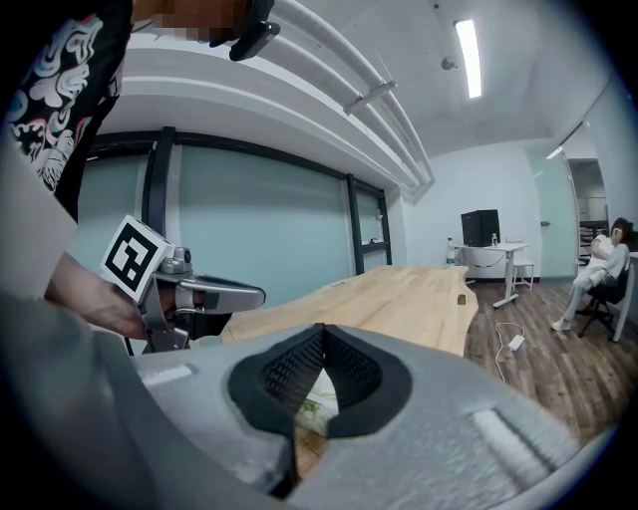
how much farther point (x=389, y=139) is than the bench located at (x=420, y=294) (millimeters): 731
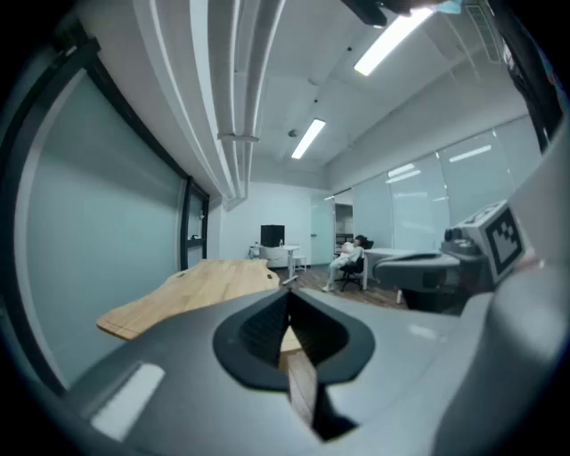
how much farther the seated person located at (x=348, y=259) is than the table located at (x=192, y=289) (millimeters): 1567
